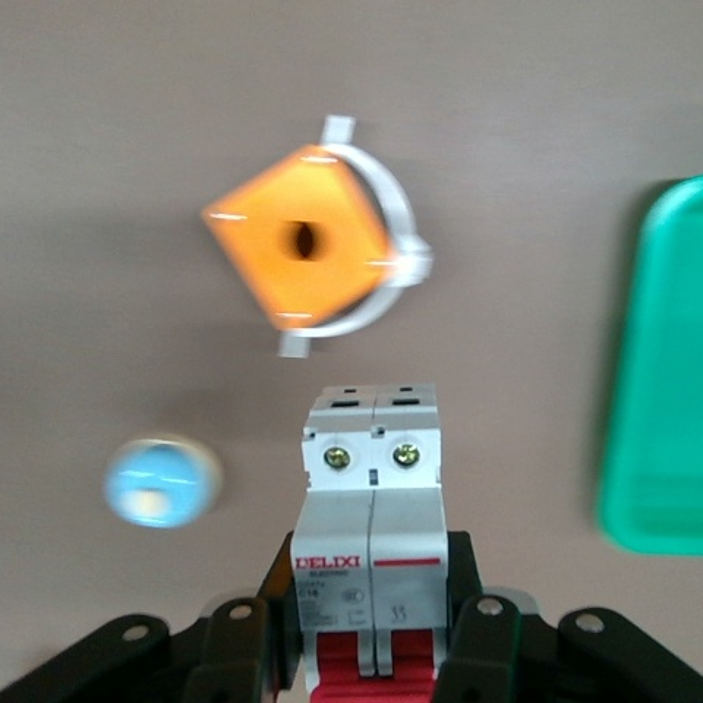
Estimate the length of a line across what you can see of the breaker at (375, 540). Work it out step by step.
True span: about 3.6 cm
Endpoints: (292, 544), (446, 538)
Apparent span = sqrt((446 - 292)^2 + (544 - 538)^2) = 154 px
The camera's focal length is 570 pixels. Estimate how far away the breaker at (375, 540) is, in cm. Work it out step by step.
Depth = focal length * true span / apparent span = 570 * 3.6 / 154 = 13.3 cm
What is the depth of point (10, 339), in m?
0.377
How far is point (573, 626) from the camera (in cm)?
10.7
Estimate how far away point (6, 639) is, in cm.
44.0
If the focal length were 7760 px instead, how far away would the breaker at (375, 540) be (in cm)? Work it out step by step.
Depth = focal length * true span / apparent span = 7760 * 3.6 / 154 = 181.4 cm
